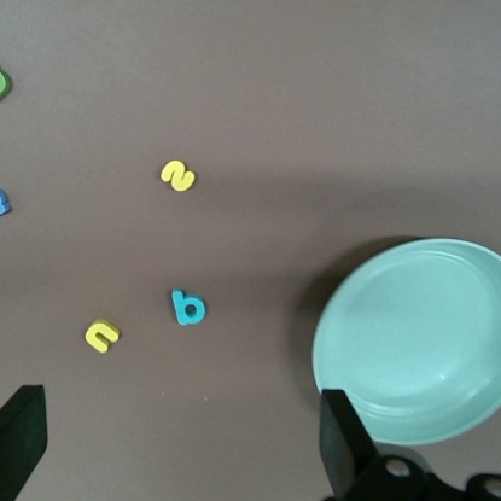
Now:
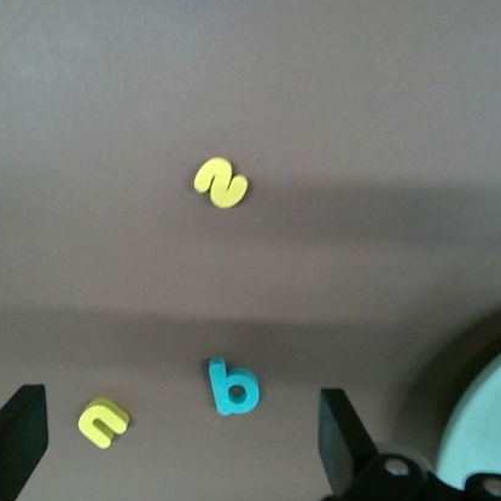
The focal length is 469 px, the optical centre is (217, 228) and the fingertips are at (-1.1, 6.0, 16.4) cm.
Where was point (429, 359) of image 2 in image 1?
[310, 282]
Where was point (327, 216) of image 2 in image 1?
[245, 195]
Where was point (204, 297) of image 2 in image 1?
[167, 248]
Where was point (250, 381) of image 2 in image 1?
[198, 301]
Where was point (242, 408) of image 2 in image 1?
[194, 320]
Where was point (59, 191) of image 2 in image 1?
[71, 181]
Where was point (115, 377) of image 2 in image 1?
[109, 304]
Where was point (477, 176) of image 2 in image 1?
[337, 167]
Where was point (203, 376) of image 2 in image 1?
[168, 299]
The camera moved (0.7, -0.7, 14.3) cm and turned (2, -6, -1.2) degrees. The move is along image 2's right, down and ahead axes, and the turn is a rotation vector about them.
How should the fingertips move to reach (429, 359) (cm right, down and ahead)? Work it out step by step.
Same point in image 1: (310, 282)
Lens distortion: small
Without the rotation = (310, 282) rotated by (-2, 6, 1.2) degrees = (362, 303)
Disparity in x = 362 − 429 = -67 px
Pixels from centre = 362 − 217 = 145 px
Depth = (focal length × move right − pixels from centre × move ahead) / disparity = (469 × 0.7 − 145 × 14.3) / (-67) = (328.3 − 2073.5) / (-67) = -1745.2 / (-67) = 26.0 cm
Right of the camera = (x − centre x) × depth / focal length = (429 − 217) × 26.0 / 469 = 11.8 cm
Down from the camera = (y − centre y) × depth / focal length = (359 − 228) × 26.0 / 469 = 7.3 cm
Offset = (right, down, depth) − fingertips = (11.8, 7.3, 26.0) − (-1.1, 6.0, 16.4) = (12.9, 1.3, 9.6) cm
Between the fingers? no
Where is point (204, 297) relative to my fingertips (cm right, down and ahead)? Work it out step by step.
Same point in image 1: (167, 248)
Lens distortion: small
Without the rotation = (167, 248) rotated by (-2, 6, 1.2) degrees = (216, 264)
Disparity in y = 264 − 297 = -33 px
Pixels from centre = 264 − 228 = 36 px
Depth = (focal length × move down − pixels from centre × move ahead) / disparity = (469 × (-0.7) − 36 × 14.3) / (-33) = (-328.3 − 514.8) / (-33) = -843.1 / (-33) = 25.5 cm
Right of the camera = (x − centre x) × depth / focal length = (204 − 217) × 25.5 / 469 = -0.7 cm
Down from the camera = (y − centre y) × depth / focal length = (297 − 228) × 25.5 / 469 = 3.8 cm
Offset = (right, down, depth) − fingertips = (-0.7, 3.8, 25.5) − (-1.1, 6.0, 16.4) = (0.4, -2.2, 9.1) cm
Between the fingers? no
